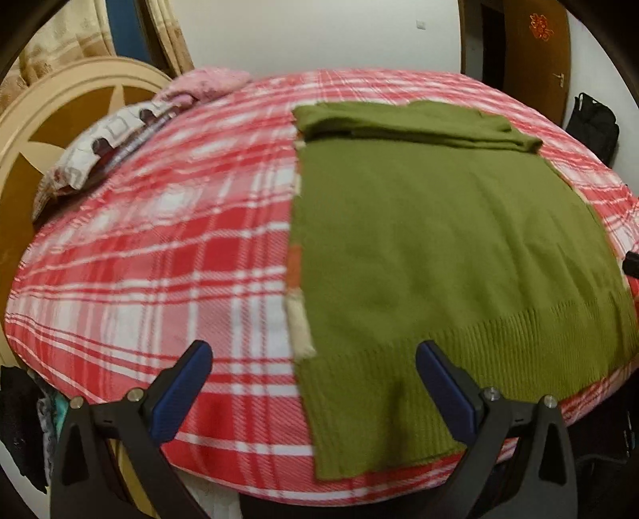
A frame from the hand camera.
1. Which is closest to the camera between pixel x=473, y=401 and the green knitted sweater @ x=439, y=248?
Pixel x=473, y=401 is in front.
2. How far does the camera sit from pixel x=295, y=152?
Pixel x=295, y=152 sits about 28.0cm away.
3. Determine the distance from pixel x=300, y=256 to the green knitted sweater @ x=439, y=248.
Straight line: 10.1cm.
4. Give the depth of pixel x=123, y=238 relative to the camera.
It's roughly 23.4cm from the lens.
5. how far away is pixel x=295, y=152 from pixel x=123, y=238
Around 24.3cm.
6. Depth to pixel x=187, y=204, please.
Roughly 24.7cm from the viewpoint.
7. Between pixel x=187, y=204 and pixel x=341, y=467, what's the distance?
Close to 28.5cm.
